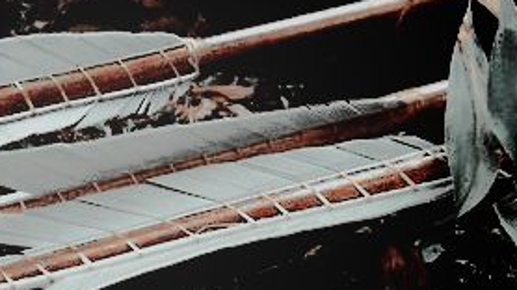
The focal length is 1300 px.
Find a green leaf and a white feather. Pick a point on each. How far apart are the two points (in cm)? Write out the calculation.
Green leaf: at (469, 121), depth ≈ 34.5 cm
White feather: at (181, 194), depth ≈ 35.4 cm
Difference in the image plane ≈ 7.8 cm
Depth difference = 35.4 - 34.5 = 0.9 cm
Straight-line distance = sqrt(difference in the image plane^2 + depth difference^2) = sqrt(7.8^2 + 0.9^2) = 7.9 cm
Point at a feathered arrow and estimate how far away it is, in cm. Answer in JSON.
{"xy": [183, 220], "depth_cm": 34.5}
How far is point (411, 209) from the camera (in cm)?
36.2
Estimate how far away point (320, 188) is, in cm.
35.5
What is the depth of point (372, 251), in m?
0.379
